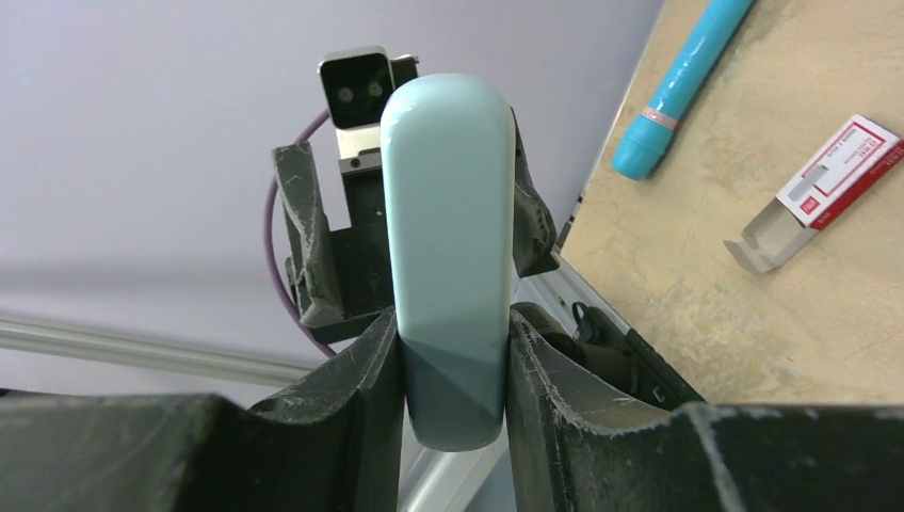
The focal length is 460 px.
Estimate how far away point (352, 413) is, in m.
0.070
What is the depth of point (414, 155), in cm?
9.3
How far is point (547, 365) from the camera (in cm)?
9.6
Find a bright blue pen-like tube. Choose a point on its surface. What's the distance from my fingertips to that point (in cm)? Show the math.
Where the fingertips would meet: pixel (454, 344), depth ≈ 14.8 cm
Bright blue pen-like tube: pixel (648, 136), depth ≈ 45.8 cm
Forward = object depth - fingertip depth = 45.8 - 14.8 = 31.0 cm
Right of the fingertips ≈ 18.9 cm
Down from the fingertips ≈ -15.2 cm
Total distance = √(forward² + right² + down²) = √(31.0² + 18.9² + (-15.2)²) = 39.4 cm
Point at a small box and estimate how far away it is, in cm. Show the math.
Location: (861, 152)
Edges: (795, 175), (835, 218)
Size in pixels = √((835 - 795)² + (218 - 175)²) = 59 px
Real size ≈ 3.8 cm
Distance from the camera = focal length · real size / size in pixels = 460 · 3.8 / 59 = 29.6 cm
